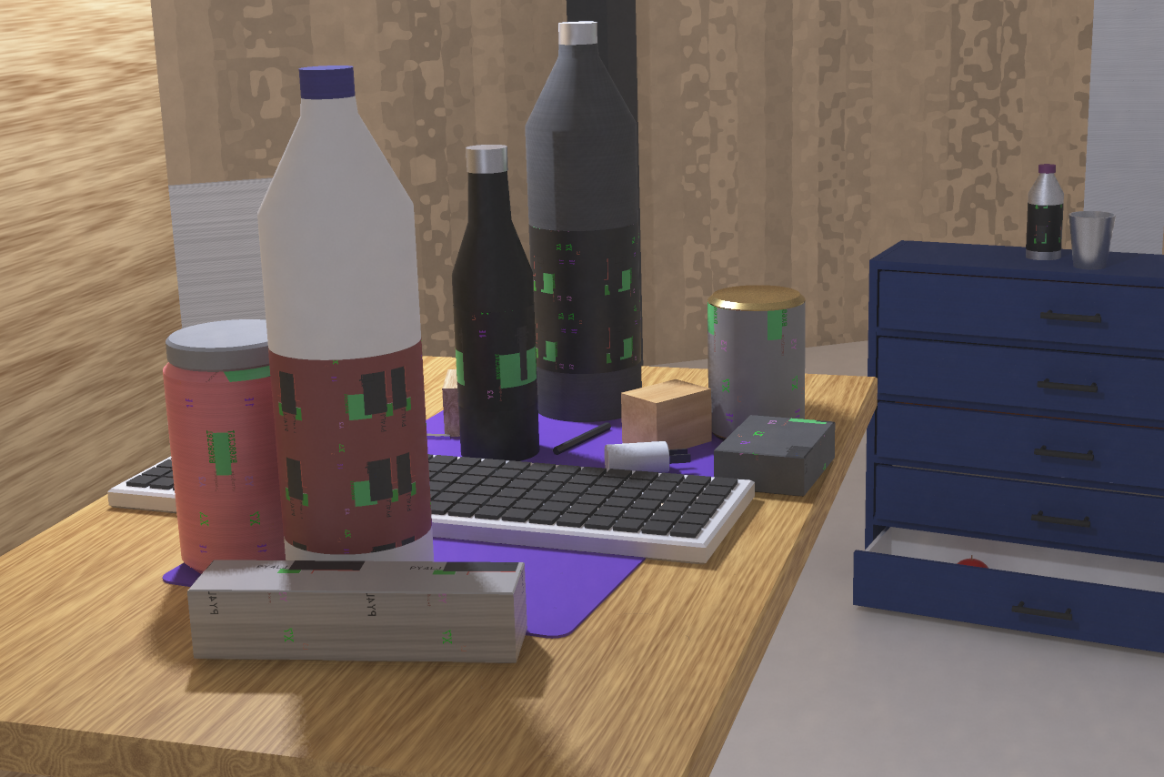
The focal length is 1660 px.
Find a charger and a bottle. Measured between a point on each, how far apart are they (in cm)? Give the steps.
Charger: at (644, 457), depth: about 119.1 cm
Bottle: at (345, 338), depth: about 91.9 cm
Gap in the image plane: about 19.1 cm
Depth gap = 119.1 - 91.9 = 27.2 cm
Distance = sqrt(gap in the image plane^2 + depth gap^2) = sqrt(19.1^2 + 27.2^2) = 33.2 cm
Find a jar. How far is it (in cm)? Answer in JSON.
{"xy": [223, 443], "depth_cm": 99.9}
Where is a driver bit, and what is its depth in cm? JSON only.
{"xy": [581, 438], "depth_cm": 127.6}
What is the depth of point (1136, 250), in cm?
391.1
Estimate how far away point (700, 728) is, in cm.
82.2
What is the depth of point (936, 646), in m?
2.92
